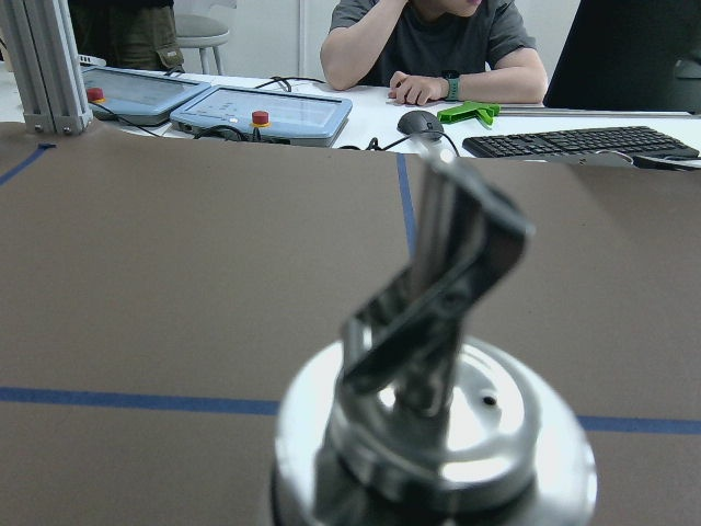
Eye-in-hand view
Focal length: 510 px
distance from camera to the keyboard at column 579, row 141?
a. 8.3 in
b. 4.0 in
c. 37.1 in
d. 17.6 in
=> c.
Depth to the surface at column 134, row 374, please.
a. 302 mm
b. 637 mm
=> a.
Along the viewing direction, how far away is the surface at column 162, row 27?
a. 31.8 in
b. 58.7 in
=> b.
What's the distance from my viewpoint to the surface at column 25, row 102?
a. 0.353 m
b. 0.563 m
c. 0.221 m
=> b.
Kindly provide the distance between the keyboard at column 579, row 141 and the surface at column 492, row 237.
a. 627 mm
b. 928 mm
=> b.
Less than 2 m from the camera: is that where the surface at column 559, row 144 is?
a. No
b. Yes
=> b.
